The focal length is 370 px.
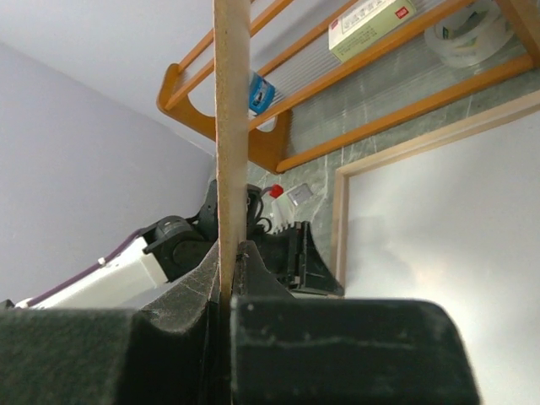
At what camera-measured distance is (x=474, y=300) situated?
1.409 ft

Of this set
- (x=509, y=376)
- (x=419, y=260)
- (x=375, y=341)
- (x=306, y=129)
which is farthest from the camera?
(x=306, y=129)

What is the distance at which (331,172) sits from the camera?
2.275 feet

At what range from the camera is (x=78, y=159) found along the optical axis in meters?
0.876

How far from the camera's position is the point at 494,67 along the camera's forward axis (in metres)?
0.509

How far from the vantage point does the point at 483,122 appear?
0.502 meters

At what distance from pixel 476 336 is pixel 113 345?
474mm

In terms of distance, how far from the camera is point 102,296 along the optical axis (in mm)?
427

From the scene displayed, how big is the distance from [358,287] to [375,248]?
0.063 metres

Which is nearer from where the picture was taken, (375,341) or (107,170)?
(375,341)

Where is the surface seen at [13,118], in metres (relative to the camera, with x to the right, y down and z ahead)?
(-0.584, -0.191, 0.798)

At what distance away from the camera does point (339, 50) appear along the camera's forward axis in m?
0.504

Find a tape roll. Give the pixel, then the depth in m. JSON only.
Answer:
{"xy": [470, 35], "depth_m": 0.497}

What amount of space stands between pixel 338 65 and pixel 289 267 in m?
0.301

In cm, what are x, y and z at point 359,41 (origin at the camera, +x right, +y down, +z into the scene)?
(11.8, -21.4, 49.0)

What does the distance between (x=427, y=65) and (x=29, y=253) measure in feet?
2.827

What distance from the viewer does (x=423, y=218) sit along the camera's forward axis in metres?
0.516

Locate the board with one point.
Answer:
(231, 126)

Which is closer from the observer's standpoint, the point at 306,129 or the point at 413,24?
the point at 413,24
